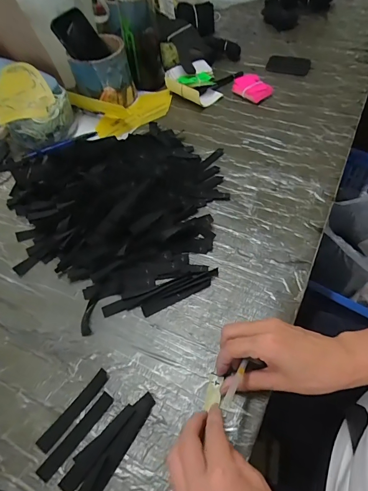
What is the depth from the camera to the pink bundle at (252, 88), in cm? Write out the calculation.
Opposite edges: (235, 79), (269, 97)
Real span across the line of sight ≈ 7.7 cm
Span in pixels = √((269 − 235)² + (97 − 79)²) = 38 px
Focal length ≈ 330 px
Distance from the camera = focal length × real span / span in pixels = 330 × 7.7 / 38 = 66.9 cm
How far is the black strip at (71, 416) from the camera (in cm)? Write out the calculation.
Opposite edges: (106, 373), (40, 448)
Real span across the line of sight ≈ 10.6 cm
Span in pixels = √((106 − 40)² + (448 − 373)²) = 100 px
Distance from the camera = focal length × real span / span in pixels = 330 × 10.6 / 100 = 35.0 cm
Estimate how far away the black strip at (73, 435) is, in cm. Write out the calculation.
Opposite edges: (110, 396), (40, 478)
Real span across the line of sight ≈ 10.9 cm
Span in pixels = √((110 − 40)² + (478 − 396)²) = 108 px
Distance from the camera = focal length × real span / span in pixels = 330 × 10.9 / 108 = 33.3 cm
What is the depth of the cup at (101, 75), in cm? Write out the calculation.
Opposite edges: (106, 33), (124, 107)
Real span across the line of sight ≈ 14.3 cm
Span in pixels = √((124 − 106)² + (107 − 33)²) = 76 px
Distance from the camera = focal length × real span / span in pixels = 330 × 14.3 / 76 = 62.1 cm
